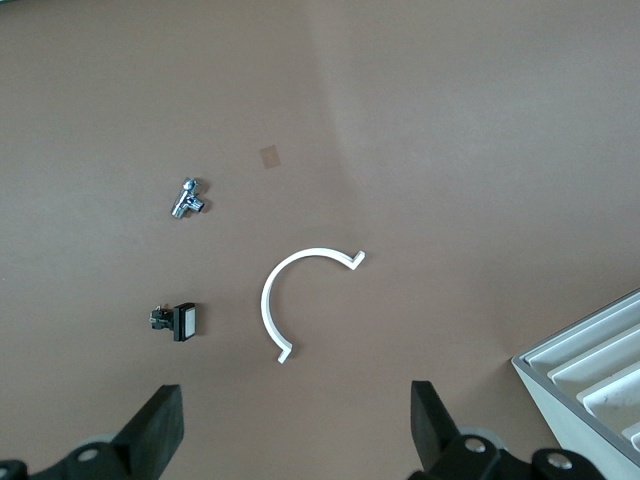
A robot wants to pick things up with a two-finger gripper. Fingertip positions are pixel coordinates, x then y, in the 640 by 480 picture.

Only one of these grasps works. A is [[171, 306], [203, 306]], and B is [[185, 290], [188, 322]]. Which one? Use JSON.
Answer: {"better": "A", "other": "finger_hits_object"}

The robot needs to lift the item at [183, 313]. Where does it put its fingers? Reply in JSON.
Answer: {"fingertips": [[183, 295], [187, 343]]}

